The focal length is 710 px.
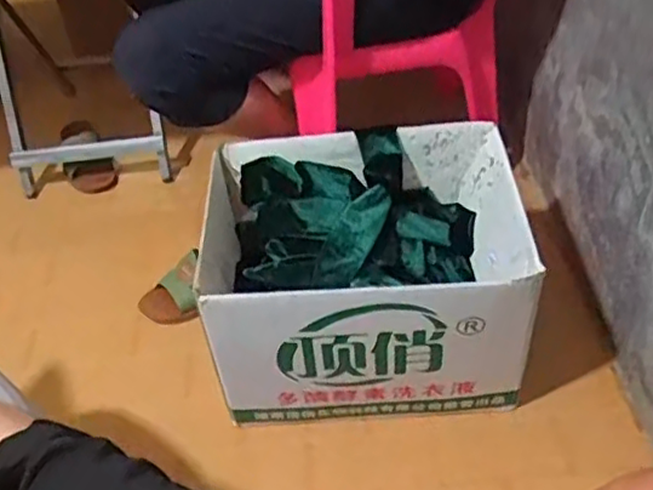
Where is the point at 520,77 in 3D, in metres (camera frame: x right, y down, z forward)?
(0.323, -0.280, 1.181)

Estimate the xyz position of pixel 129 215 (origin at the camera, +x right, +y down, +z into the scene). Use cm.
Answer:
(-34.4, -5.2, 122.7)

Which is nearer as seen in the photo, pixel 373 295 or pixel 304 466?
pixel 373 295

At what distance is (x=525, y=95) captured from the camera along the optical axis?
1.21 metres

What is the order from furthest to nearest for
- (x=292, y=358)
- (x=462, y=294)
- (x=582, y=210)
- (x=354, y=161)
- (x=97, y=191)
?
(x=97, y=191) > (x=582, y=210) > (x=354, y=161) > (x=292, y=358) > (x=462, y=294)

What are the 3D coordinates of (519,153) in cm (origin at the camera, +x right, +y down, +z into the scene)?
(34.3, -16.3, 126.4)

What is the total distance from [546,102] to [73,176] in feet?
2.66

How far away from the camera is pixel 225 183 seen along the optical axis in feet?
3.04

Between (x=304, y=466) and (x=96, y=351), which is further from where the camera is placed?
(x=96, y=351)

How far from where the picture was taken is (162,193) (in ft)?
4.09

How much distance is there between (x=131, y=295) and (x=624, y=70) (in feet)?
2.49

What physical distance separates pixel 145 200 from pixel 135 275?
0.18m

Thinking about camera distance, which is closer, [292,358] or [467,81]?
[292,358]

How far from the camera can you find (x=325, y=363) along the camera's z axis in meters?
0.83

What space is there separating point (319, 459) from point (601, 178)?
521mm

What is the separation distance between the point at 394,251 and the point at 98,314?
49.1 cm

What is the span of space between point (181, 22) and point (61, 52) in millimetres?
718

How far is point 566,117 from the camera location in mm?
1059

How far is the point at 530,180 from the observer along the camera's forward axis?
1.21 metres

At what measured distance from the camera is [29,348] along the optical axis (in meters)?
1.05

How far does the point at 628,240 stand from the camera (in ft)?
2.96

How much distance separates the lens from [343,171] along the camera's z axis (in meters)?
0.91

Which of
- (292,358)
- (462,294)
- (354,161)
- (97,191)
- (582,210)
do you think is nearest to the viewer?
(462,294)
